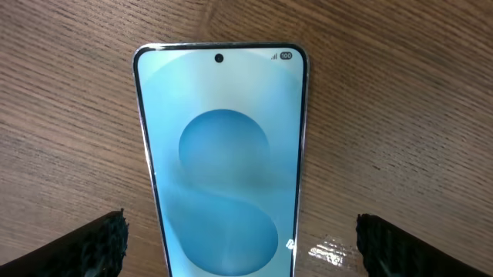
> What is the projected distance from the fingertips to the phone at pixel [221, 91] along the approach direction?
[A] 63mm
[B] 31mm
B
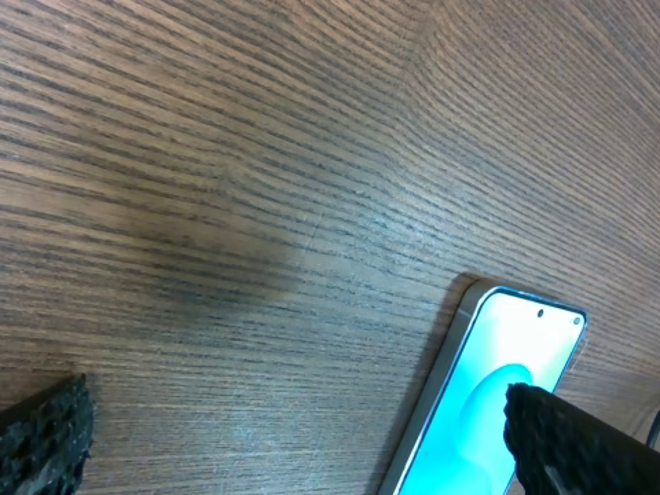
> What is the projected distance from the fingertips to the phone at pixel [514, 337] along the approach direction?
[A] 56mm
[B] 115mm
A
